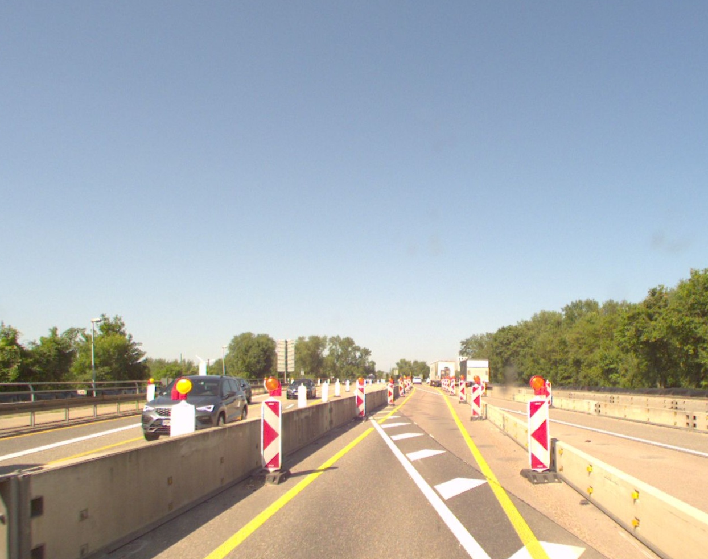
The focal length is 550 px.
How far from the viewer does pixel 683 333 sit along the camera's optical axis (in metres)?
38.0

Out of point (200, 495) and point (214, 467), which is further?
point (214, 467)

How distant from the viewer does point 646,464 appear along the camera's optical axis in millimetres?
8631

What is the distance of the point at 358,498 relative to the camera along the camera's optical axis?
21.9 feet

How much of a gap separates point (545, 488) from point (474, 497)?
127cm

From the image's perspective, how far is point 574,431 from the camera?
45.9ft

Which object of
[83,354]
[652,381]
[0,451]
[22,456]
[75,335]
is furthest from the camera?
[652,381]

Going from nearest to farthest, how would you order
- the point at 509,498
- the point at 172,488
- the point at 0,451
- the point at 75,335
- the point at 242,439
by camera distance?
the point at 172,488
the point at 509,498
the point at 242,439
the point at 0,451
the point at 75,335

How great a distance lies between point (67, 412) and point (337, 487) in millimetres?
14971

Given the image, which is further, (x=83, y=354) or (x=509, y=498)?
(x=83, y=354)

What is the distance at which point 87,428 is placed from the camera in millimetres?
17236

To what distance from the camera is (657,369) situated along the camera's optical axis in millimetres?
40802

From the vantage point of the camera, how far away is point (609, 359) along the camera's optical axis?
49.8 m

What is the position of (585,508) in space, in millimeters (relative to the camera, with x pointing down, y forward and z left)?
(2599, 5879, -2704)

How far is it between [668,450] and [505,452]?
3249 millimetres

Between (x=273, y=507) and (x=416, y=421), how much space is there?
1346 centimetres

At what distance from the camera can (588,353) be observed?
190ft

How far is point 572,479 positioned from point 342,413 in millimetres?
10887

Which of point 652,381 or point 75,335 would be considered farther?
point 652,381

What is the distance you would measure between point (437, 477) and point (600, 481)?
2.84 m

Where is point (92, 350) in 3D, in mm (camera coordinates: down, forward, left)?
(4196, 32651, 14839)

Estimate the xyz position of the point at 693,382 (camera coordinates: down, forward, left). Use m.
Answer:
(7.23, 37.23, -24.47)

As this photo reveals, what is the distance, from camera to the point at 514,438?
1218 centimetres
